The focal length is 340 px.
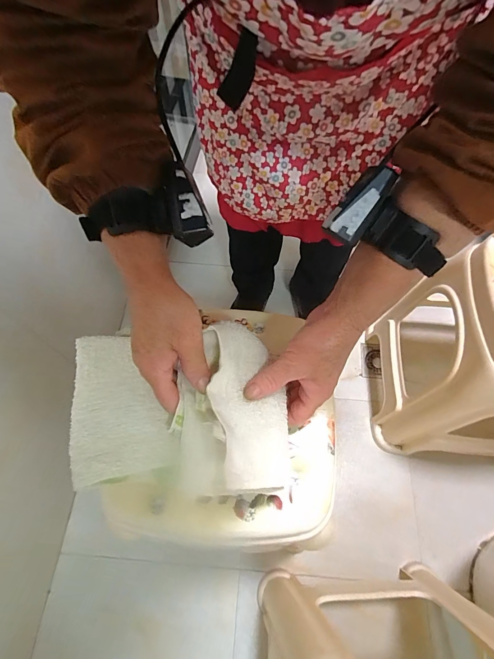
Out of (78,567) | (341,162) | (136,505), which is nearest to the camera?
(136,505)

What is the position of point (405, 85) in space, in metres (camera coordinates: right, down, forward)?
(0.205, -0.314, 0.442)

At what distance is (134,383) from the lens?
14.14 inches

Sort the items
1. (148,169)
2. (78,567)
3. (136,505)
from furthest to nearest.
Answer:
(78,567) > (136,505) > (148,169)

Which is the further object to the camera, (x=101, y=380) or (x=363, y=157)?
(x=363, y=157)

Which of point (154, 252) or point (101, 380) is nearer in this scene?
point (154, 252)

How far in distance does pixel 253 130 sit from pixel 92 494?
0.81 metres

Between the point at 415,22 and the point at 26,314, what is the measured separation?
25.41 inches

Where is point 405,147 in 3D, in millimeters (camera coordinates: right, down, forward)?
(126, -145, 272)

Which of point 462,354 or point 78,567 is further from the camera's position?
point 78,567

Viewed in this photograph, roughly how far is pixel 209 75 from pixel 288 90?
0.382 feet

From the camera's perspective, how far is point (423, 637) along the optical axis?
67.7 cm

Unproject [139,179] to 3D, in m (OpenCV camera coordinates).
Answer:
(-0.090, -0.125, 0.288)

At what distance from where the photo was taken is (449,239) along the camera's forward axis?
0.28 m

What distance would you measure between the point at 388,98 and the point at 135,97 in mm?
351

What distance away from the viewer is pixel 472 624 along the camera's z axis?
473 millimetres

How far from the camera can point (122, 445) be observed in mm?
342

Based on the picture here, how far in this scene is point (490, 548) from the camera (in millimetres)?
723

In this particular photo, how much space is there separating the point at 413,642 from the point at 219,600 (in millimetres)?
387

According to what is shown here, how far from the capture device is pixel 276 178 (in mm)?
556

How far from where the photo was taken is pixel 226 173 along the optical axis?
2.014ft

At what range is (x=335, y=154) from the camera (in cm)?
52.8

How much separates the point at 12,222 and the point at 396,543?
3.189 ft
